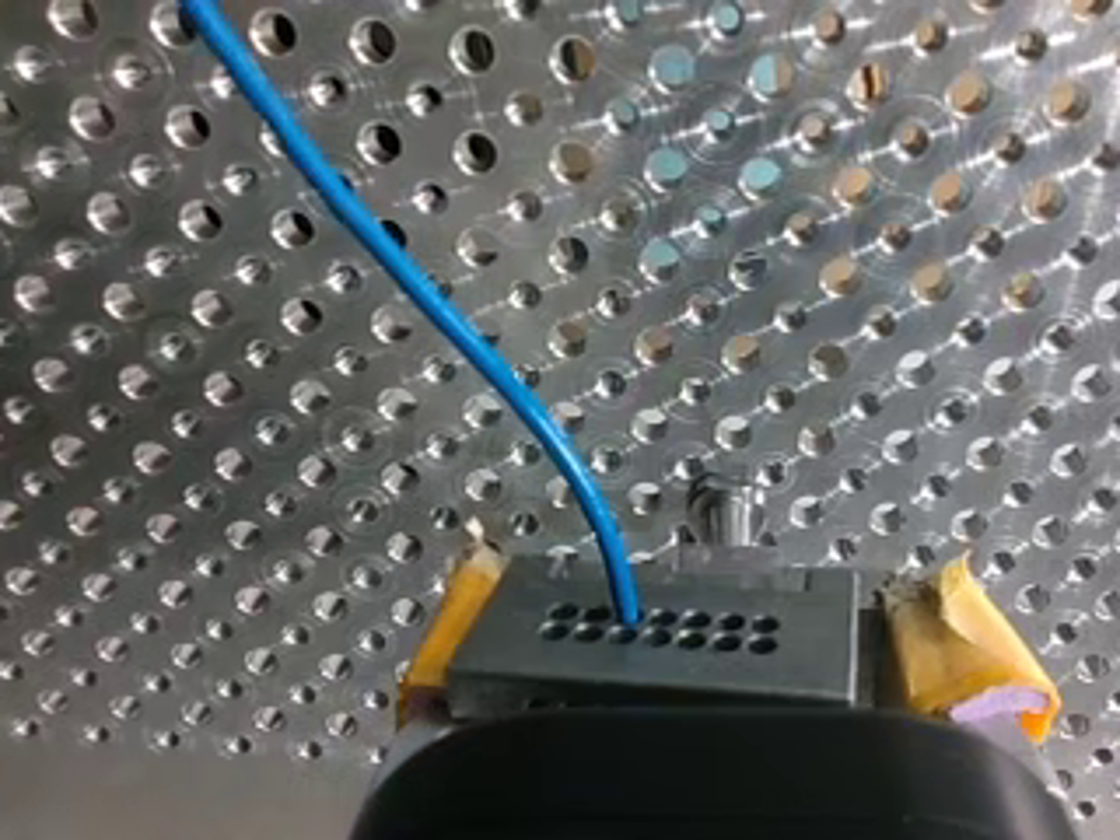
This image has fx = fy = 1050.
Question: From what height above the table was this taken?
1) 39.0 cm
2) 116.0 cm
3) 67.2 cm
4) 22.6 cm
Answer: 4

